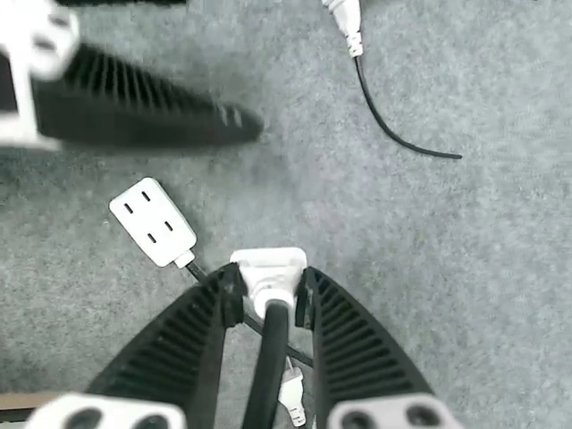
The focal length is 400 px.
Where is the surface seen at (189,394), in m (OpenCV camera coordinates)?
(-0.019, 0.038, 0.084)

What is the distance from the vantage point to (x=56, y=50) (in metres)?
0.099

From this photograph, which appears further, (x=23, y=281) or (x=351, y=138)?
(x=351, y=138)

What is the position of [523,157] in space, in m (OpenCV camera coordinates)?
(0.205, -0.045, 0.346)

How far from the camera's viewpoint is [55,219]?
0.252m

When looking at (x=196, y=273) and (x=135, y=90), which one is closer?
(x=135, y=90)

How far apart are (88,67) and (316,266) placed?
0.223 m

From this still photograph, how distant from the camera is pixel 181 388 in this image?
8.4cm

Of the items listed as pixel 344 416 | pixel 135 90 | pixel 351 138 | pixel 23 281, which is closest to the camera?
pixel 344 416

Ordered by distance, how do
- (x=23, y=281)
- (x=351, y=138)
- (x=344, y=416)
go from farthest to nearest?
1. (x=351, y=138)
2. (x=23, y=281)
3. (x=344, y=416)

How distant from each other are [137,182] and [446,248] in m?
0.242

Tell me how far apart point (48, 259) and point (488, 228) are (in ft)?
1.080

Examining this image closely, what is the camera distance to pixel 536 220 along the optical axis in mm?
354

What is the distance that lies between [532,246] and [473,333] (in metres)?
0.093

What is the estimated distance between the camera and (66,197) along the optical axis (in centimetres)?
25.3

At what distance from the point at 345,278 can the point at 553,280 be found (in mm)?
203

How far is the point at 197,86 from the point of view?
0.271 metres

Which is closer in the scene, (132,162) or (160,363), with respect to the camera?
(160,363)

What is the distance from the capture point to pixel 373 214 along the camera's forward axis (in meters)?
0.311

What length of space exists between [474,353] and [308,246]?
0.176 meters

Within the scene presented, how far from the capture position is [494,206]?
1.118 ft

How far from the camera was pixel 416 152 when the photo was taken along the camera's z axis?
1.044ft

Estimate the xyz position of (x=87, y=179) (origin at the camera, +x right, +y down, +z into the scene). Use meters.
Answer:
(-0.122, -0.020, 0.255)
